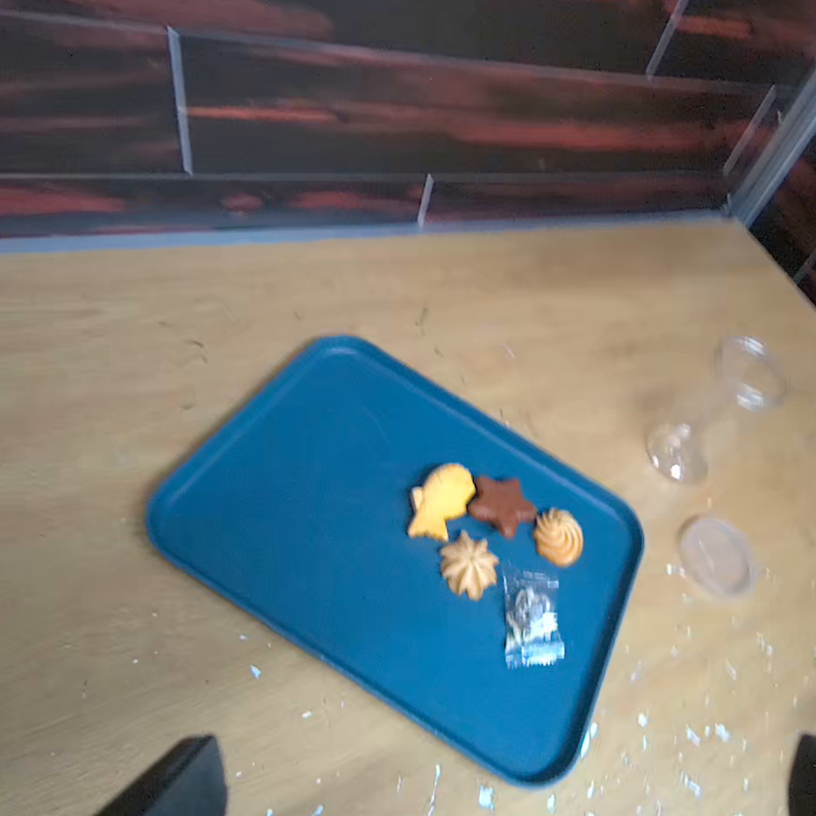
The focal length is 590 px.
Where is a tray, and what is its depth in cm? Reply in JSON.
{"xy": [278, 517], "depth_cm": 40.0}
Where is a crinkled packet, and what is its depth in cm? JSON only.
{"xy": [530, 590], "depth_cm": 41.1}
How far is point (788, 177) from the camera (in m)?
0.82
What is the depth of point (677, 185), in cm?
80.1
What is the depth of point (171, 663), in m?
0.33
